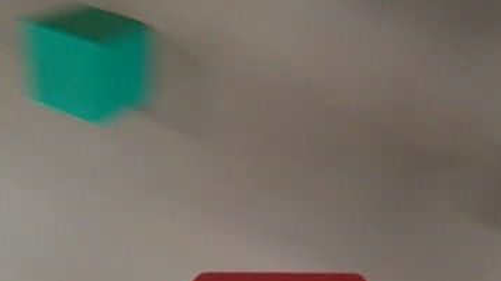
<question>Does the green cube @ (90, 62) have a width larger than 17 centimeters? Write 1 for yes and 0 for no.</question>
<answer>0</answer>
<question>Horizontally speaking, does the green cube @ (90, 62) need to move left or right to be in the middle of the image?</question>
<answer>right</answer>
